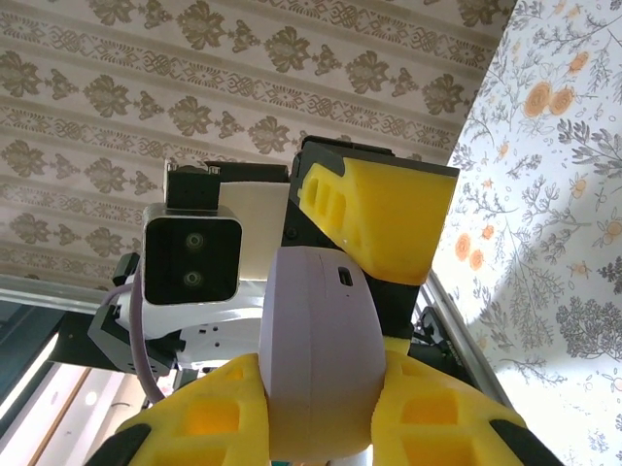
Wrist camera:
What's the additional depth of point (522, 158) compared with the small port located at (345, 278)?
A. 34.3 centimetres
B. 22.7 centimetres
C. 51.9 centimetres
A
what is distance of point (45, 152) to the camera
A. 66.0 centimetres
B. 119.1 centimetres
C. 214.7 centimetres
A
Let me know the depth of point (510, 251).
A. 85.4 centimetres
B. 42.9 centimetres
B
distance from camera to point (423, 201)?
A. 5.2 centimetres
B. 9.9 centimetres
B
Tell me how far into the scene point (524, 187) sits, measured from the camera.
A. 80.3 centimetres
B. 42.6 centimetres
B
Looking at this photo, what's the depth of point (283, 127)?
A. 66.2 centimetres
B. 193.1 centimetres
C. 113.0 centimetres
D. 330.0 centimetres
A
How far away from the viewer does point (167, 412) sit?
A. 6.6 centimetres
B. 20.3 centimetres
C. 11.6 centimetres
D. 35.6 centimetres
A
